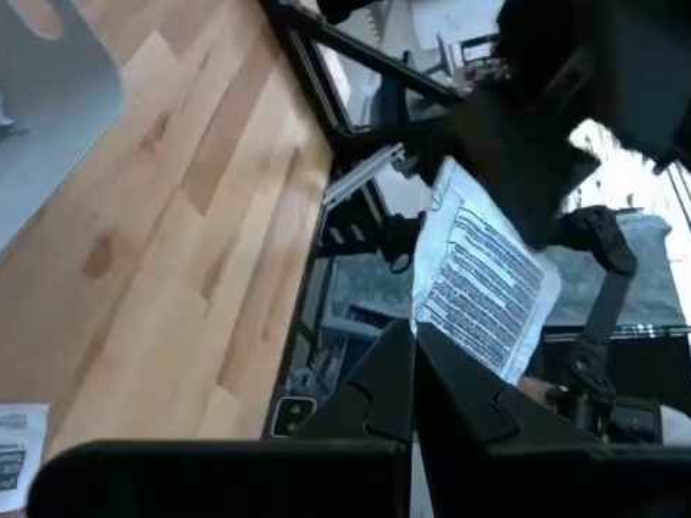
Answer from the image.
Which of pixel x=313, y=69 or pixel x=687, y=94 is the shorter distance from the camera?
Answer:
pixel x=687, y=94
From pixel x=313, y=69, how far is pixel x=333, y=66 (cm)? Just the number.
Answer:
10.4
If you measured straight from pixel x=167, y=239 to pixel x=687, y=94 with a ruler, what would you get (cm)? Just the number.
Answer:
36.2
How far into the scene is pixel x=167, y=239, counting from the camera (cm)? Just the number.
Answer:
39.0
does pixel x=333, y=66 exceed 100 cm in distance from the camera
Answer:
no
